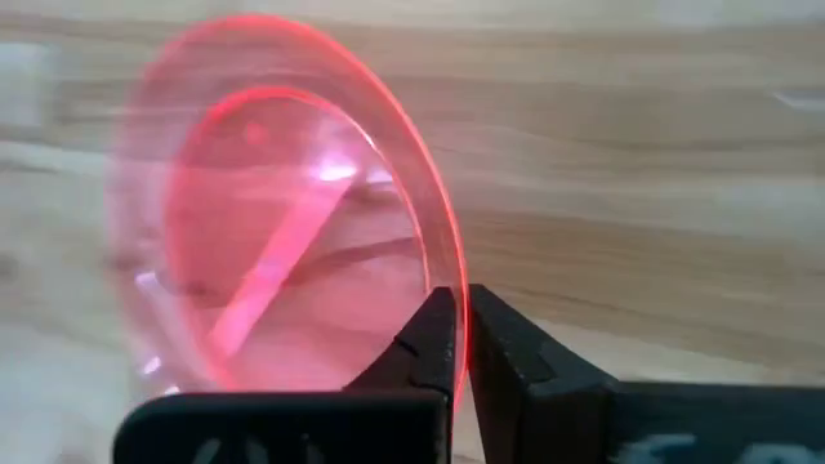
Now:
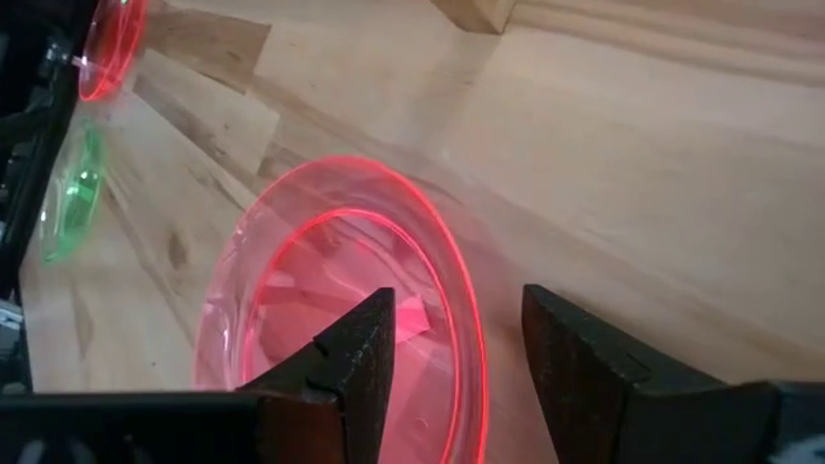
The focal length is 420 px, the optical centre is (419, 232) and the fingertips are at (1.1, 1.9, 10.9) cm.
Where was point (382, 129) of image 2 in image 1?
[184, 11]
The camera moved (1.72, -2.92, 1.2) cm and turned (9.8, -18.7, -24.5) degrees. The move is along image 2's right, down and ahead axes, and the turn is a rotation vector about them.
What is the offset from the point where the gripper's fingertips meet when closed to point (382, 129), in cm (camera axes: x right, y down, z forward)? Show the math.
In image 1: (184, 11)
Lens distortion: small
With the camera's turn undone = (184, 11) rotated by (-9.8, 18.7, 24.5) degrees = (426, 70)
Shift in y = 70 - 129 = -59 px
Pixels from centre = 70 - 232 = -162 px
Depth = (focal length × move down - pixels from centre × move ahead) / shift = (420 × (-2.92) - (-162) × 1.2) / (-59) = (-1226.4 - (-194.4)) / (-59) = -1032 / (-59) = 17.5 cm
Right of the camera = (x - centre x) × depth / focal length = (382 - 419) × 17.5 / 420 = -1.5 cm
Down from the camera = (y - centre y) × depth / focal length = (129 - 232) × 17.5 / 420 = -4.3 cm
From the fingertips = (right, down, depth) - fingertips = (-1.5, -4.3, 17.5) - (1.1, 1.9, 10.9) = (-2.6, -6.2, 6.6) cm
Would closing now pinch that exact spot? no
